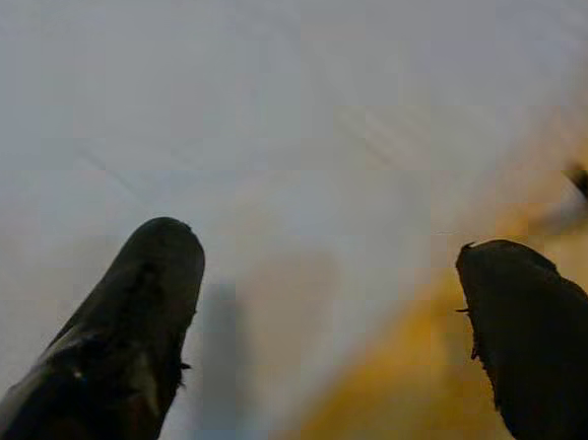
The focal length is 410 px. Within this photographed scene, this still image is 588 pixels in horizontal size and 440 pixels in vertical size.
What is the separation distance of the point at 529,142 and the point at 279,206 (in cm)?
12.0

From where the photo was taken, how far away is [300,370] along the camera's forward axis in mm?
128

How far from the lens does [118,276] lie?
2.91 inches

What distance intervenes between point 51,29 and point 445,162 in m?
0.182

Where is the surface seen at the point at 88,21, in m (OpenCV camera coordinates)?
(-0.093, -0.090, 0.188)

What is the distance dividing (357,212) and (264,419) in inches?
3.04

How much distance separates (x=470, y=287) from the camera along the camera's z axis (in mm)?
97

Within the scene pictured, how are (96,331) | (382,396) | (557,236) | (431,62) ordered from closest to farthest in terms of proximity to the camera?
(96,331) → (382,396) → (557,236) → (431,62)

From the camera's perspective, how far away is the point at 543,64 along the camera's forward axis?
21.3 centimetres

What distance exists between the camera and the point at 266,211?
151mm

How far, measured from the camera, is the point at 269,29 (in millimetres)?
201

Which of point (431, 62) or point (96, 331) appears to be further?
point (431, 62)

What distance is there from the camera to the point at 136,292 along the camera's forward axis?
0.231 ft

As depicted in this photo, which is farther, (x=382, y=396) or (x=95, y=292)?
(x=382, y=396)

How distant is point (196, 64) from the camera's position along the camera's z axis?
0.603ft

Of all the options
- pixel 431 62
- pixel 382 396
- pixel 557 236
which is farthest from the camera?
pixel 431 62

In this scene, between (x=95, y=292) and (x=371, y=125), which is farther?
(x=371, y=125)

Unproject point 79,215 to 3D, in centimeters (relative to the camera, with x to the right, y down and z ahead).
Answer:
(-7.5, -0.2, 14.5)

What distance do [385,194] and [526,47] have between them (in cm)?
13.5

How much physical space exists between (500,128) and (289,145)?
0.099 m

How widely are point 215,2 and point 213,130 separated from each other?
82mm

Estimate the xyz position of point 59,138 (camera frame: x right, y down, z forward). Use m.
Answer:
(-0.089, -0.031, 0.158)

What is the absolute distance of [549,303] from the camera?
0.073 meters
